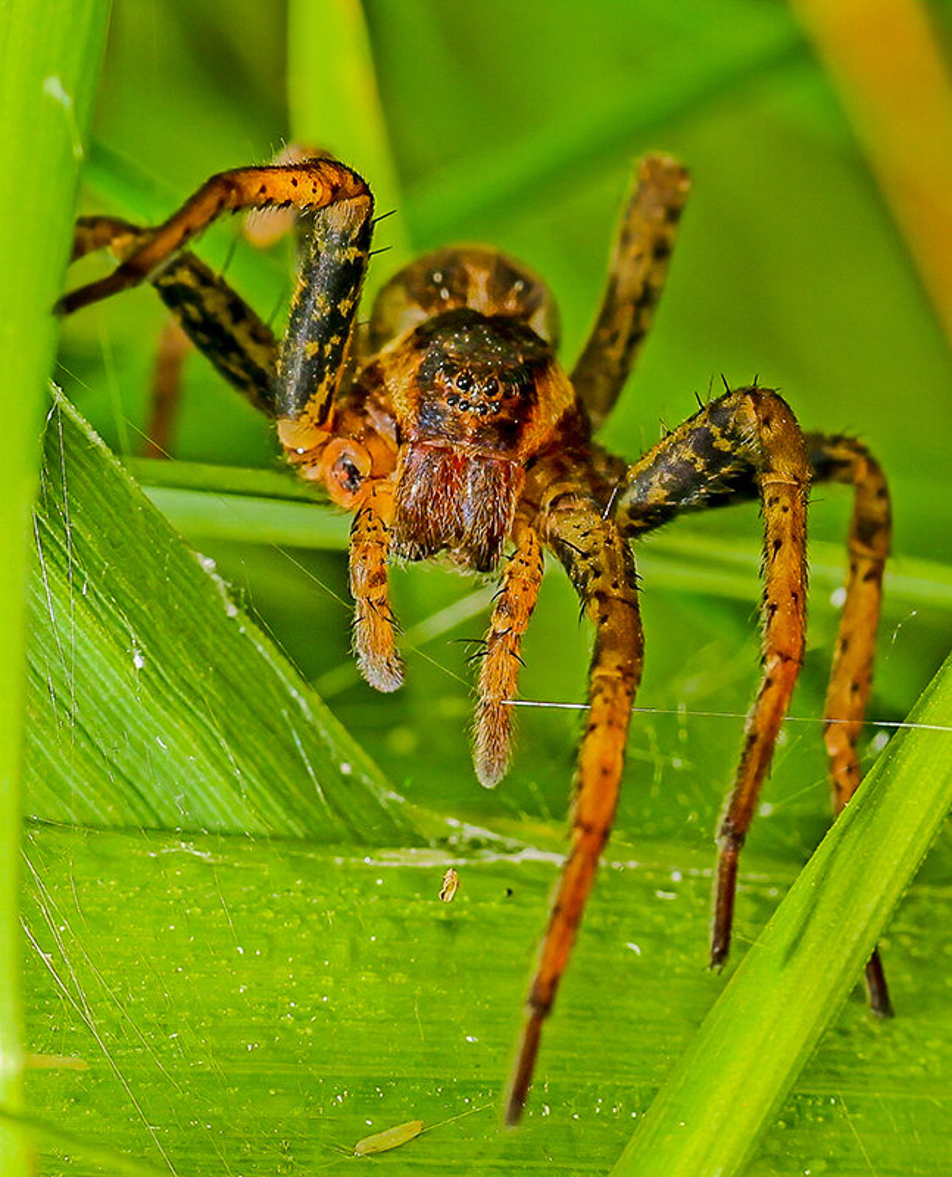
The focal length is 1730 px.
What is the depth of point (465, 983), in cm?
4.1
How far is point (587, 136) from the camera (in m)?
0.063
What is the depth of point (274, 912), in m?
0.040
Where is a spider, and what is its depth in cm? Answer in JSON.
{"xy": [523, 478], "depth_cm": 5.0}
